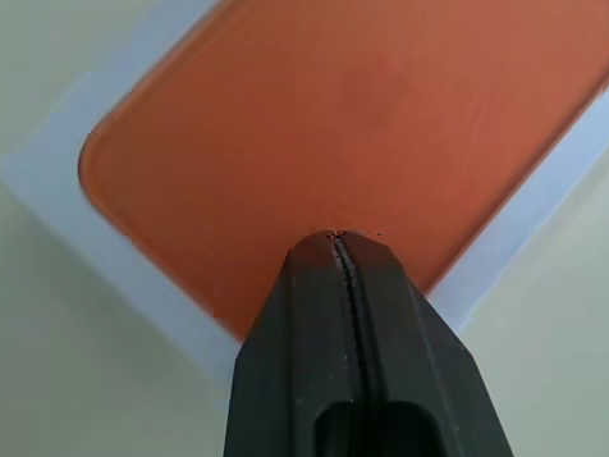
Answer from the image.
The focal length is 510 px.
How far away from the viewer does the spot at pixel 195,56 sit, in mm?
Approximately 102 mm.
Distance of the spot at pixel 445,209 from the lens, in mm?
Looks like 103 mm.
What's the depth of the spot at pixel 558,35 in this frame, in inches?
That's 4.4 in.
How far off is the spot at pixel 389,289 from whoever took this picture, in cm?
7.2 cm, roughly.
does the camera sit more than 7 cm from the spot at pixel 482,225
yes
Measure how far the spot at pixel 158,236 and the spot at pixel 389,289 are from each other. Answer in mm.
That's roughly 46 mm.
